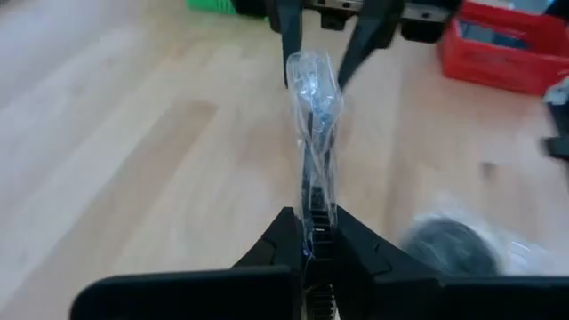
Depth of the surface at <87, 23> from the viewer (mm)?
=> About 371 millimeters
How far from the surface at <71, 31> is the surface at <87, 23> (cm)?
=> About 2.3 centimeters
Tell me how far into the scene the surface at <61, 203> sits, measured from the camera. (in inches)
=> About 9.0 inches
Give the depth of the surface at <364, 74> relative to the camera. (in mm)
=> About 363 millimeters
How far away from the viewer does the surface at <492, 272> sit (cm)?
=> About 22.3 centimeters
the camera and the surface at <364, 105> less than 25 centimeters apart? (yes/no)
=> No
